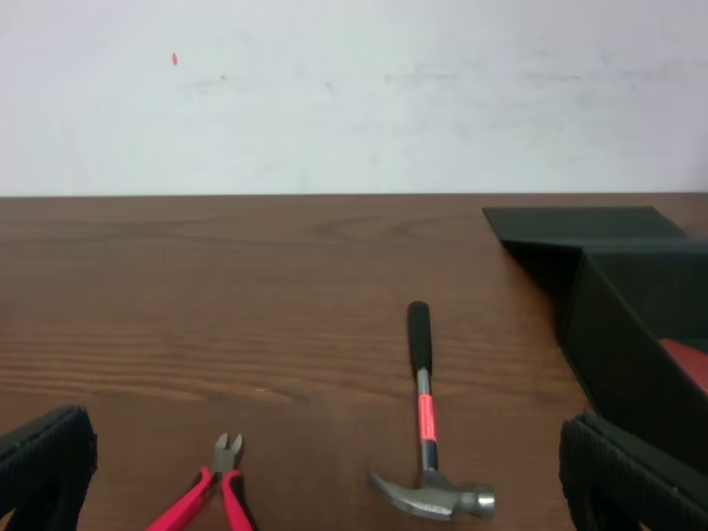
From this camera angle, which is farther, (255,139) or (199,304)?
(255,139)

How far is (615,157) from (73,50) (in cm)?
63.4

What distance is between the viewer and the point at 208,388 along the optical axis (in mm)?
328

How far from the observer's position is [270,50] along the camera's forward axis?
1.694ft

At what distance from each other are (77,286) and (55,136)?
251 mm

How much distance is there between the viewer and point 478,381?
0.335 meters

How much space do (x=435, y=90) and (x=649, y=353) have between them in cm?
37.9

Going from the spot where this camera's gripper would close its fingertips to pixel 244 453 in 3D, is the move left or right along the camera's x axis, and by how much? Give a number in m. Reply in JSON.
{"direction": "left", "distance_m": 0.060}

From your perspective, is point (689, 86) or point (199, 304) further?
point (689, 86)

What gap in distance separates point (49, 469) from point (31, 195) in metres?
0.672

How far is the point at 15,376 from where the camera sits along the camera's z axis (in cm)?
33.5

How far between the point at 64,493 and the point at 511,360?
1.041 ft

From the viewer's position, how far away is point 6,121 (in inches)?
22.22

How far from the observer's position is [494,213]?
1.822 feet

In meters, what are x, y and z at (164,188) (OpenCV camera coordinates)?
(-0.245, -0.100, 0.606)

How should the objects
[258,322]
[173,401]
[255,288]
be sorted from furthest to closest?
[255,288] > [258,322] > [173,401]

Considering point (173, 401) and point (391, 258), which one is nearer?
point (173, 401)

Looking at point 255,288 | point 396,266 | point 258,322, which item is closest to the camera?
point 258,322

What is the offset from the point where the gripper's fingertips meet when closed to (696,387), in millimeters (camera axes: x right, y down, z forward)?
(154, 19, 118)

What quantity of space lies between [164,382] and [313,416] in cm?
11.1

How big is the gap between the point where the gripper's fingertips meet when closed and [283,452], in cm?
20.8

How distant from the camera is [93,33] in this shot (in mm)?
510

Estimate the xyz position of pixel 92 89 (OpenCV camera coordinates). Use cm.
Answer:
(-30.6, -20.6, 54.2)

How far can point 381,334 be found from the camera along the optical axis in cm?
37.8

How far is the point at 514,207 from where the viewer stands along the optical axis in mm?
566

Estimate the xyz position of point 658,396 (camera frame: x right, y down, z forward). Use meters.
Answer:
(0.148, 0.064, 0.239)

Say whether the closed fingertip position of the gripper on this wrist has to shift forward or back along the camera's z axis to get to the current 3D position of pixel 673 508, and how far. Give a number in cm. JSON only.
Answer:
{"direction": "back", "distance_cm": 2.8}
